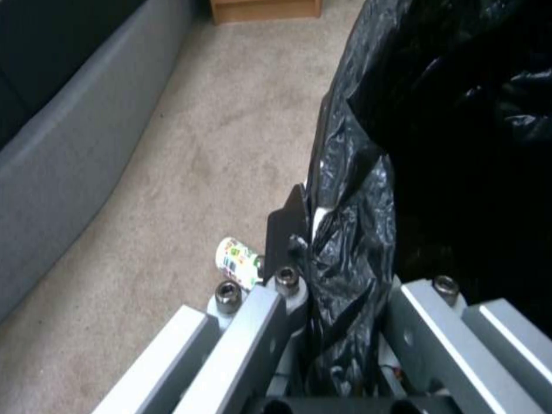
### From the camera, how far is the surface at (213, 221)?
approx. 0.584m

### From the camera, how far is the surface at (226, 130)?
approx. 0.742m

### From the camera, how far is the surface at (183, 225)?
approx. 0.590m

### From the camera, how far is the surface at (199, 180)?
approx. 0.653m

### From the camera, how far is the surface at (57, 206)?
approx. 0.554m

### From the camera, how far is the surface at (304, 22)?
approx. 1.007m

